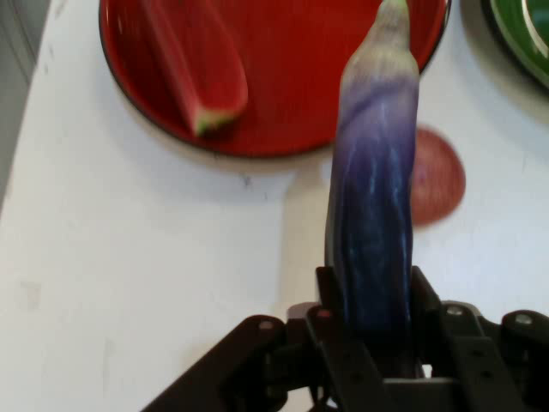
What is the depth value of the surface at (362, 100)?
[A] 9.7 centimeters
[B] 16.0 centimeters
[B]
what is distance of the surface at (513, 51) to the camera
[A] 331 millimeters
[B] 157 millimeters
[A]
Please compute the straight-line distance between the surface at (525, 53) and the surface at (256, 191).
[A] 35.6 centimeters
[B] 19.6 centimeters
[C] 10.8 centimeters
[B]
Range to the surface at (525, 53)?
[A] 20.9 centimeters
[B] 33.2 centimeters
[B]
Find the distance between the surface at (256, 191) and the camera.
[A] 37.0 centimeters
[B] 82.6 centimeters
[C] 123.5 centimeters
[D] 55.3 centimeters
[A]
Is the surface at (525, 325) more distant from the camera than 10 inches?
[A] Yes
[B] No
[B]
